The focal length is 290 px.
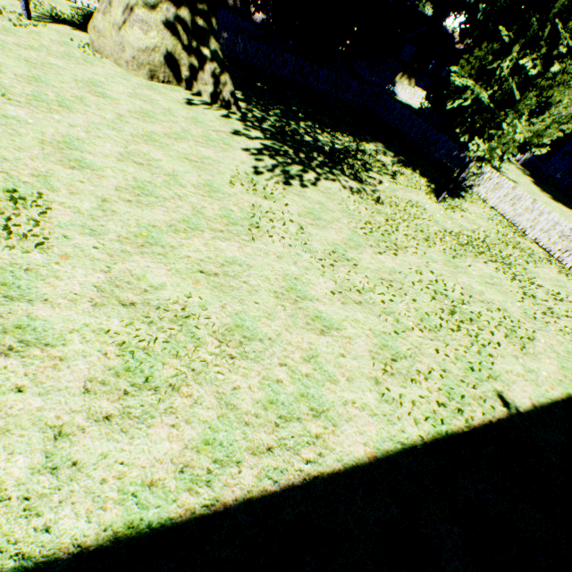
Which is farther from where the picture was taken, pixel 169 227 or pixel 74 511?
pixel 169 227

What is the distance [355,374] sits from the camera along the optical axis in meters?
4.46

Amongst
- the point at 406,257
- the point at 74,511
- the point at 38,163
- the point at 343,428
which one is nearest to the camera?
the point at 74,511

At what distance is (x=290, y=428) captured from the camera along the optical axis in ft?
11.6

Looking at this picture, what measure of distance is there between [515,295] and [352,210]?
533 centimetres

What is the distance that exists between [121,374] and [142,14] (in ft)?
37.5

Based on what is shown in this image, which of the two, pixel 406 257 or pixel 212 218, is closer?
pixel 212 218

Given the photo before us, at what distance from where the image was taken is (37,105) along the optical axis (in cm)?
659

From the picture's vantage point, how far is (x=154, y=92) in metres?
9.56

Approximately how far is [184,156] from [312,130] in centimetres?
841

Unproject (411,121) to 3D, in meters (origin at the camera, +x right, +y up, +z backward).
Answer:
(8.16, 10.65, -18.58)

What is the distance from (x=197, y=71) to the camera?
10375mm

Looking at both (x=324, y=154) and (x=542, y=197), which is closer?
(x=324, y=154)

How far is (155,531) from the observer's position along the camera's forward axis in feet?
8.31

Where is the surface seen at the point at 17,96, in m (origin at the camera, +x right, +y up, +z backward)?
(-6.19, 4.38, -6.59)

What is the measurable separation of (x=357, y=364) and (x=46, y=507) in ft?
12.8

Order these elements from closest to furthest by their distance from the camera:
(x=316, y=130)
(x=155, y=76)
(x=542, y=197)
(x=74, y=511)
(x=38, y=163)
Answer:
(x=74, y=511) → (x=38, y=163) → (x=155, y=76) → (x=316, y=130) → (x=542, y=197)

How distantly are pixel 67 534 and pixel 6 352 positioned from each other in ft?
6.36

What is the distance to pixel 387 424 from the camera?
4.05m

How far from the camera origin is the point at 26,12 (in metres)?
9.97

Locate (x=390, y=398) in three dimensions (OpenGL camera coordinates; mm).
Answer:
(1593, -1716, -4375)

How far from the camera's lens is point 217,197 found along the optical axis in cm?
654

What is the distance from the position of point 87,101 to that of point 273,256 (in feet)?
22.4
